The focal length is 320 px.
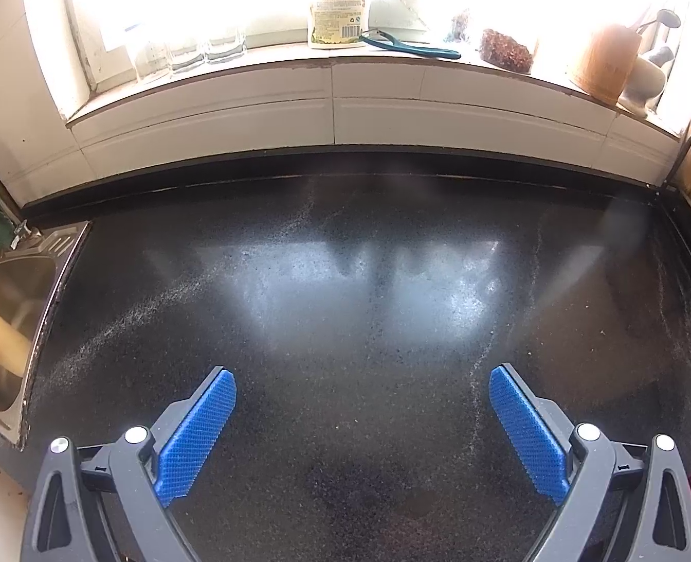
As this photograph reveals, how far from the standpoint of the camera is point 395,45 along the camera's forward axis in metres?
0.321

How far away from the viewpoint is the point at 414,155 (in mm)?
410

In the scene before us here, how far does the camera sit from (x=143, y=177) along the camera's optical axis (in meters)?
0.424

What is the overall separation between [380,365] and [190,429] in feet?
0.734

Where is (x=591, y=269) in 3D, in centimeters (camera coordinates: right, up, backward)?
(33.7, 1.5, -33.7)

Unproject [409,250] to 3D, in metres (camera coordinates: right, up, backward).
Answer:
(0.074, 0.035, -0.358)

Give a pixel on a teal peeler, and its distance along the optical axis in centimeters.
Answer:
(432,51), 29.6 centimeters

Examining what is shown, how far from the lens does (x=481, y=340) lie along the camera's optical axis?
0.961 ft

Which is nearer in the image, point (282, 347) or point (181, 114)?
point (282, 347)

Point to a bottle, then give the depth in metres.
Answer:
[337, 17], 0.284 metres

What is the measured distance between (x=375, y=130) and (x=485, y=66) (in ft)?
0.579

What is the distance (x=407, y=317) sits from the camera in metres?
0.311

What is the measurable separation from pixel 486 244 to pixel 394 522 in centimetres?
32.4

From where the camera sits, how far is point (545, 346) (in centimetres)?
28.4

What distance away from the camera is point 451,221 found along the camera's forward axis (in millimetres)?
385

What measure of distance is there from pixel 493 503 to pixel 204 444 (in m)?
0.254

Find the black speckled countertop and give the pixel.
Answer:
(358, 279)

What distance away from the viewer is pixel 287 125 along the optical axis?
1.271ft

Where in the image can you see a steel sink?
[13,305]

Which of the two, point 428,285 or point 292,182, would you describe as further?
point 292,182

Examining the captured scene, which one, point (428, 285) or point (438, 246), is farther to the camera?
point (438, 246)
